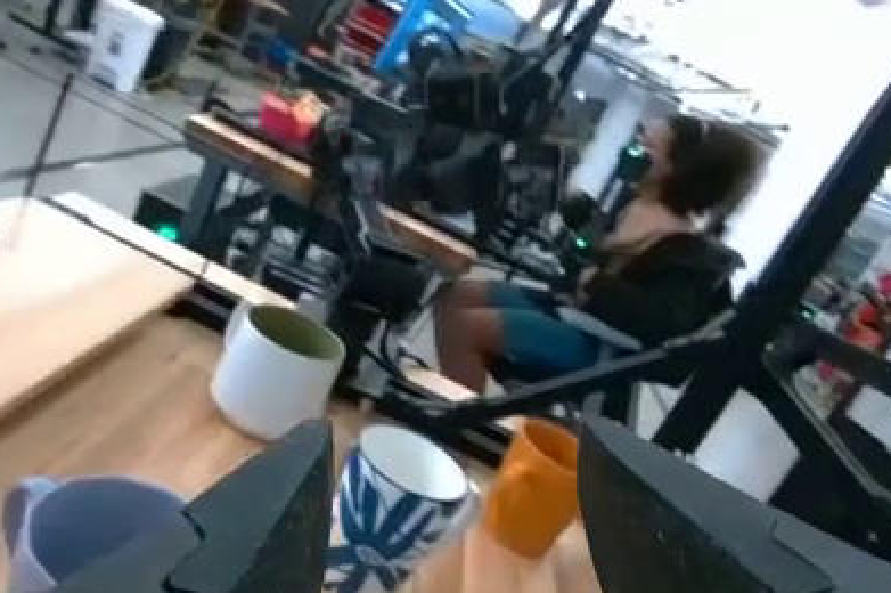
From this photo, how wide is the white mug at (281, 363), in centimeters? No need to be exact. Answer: 10 cm
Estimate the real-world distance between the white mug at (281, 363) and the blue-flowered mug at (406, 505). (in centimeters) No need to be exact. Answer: 21 cm
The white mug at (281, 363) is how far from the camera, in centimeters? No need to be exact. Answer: 62 cm
